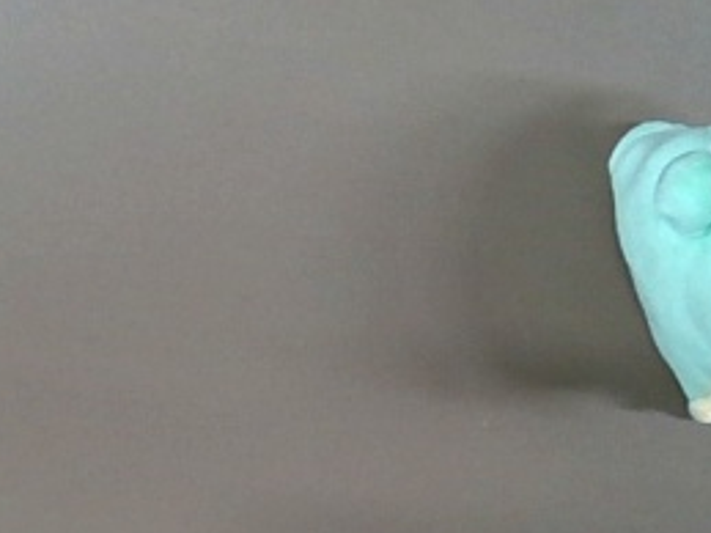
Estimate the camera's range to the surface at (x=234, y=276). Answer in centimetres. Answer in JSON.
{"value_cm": 48.3}
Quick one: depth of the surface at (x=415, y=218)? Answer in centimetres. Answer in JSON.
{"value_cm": 48.6}
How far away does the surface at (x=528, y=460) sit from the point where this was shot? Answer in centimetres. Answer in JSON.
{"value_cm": 50.4}
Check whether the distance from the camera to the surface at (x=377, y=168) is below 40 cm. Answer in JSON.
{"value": false}
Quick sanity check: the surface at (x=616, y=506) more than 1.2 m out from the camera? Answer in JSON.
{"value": false}
